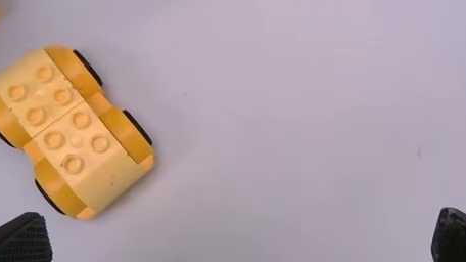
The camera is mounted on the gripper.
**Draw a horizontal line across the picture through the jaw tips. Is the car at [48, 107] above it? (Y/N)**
Y

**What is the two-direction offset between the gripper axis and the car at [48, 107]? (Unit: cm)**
9.8 centimeters left; 2.6 centimeters down

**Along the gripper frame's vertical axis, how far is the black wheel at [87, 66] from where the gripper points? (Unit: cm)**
2.0 centimeters down

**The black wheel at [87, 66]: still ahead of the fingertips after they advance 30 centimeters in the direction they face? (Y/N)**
N

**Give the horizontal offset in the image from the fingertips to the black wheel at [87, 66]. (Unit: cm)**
9.1 centimeters left

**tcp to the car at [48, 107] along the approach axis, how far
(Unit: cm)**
Approximately 10.9 centimeters

